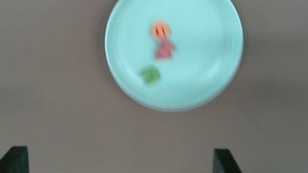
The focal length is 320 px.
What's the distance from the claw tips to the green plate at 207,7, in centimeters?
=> The fingertips are 32.8 cm from the green plate at 207,7.
